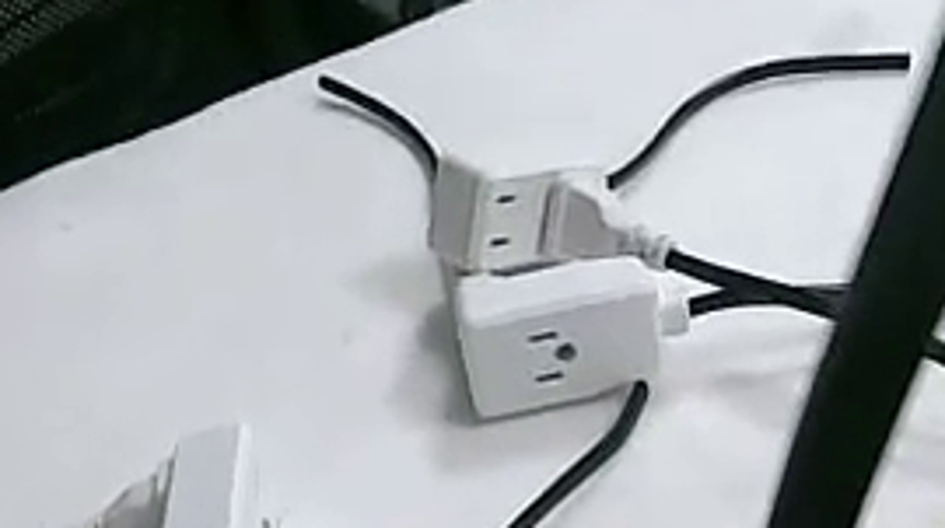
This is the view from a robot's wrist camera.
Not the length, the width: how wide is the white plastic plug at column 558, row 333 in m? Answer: 0.031
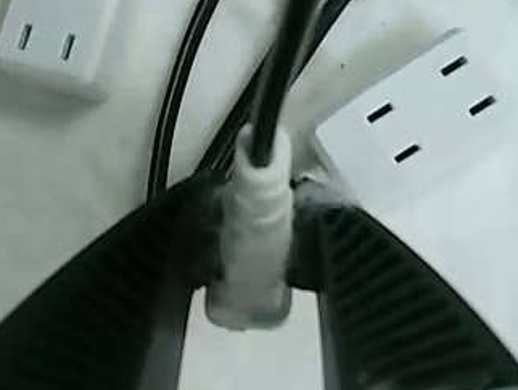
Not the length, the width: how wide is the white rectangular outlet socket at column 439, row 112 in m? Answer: 0.027
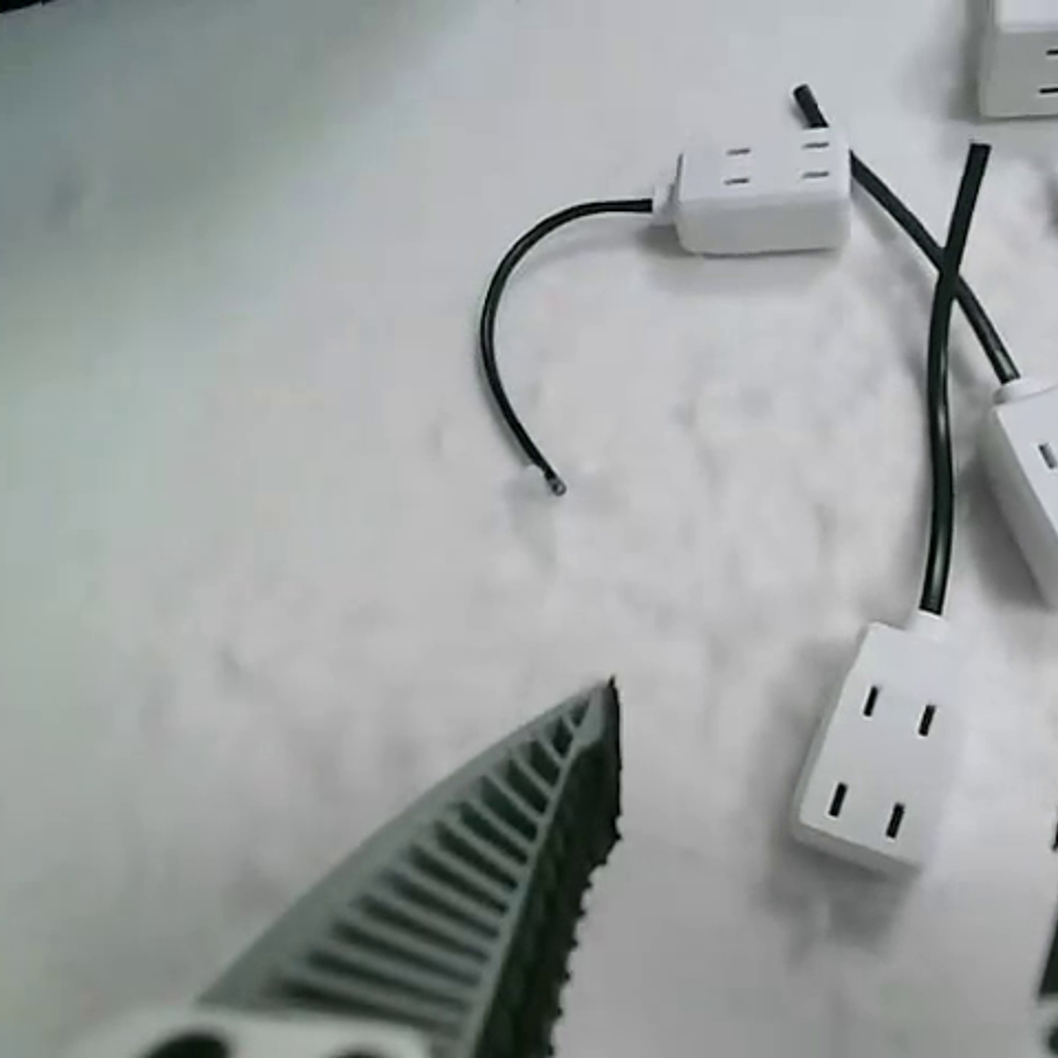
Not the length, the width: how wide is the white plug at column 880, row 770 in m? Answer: 0.026
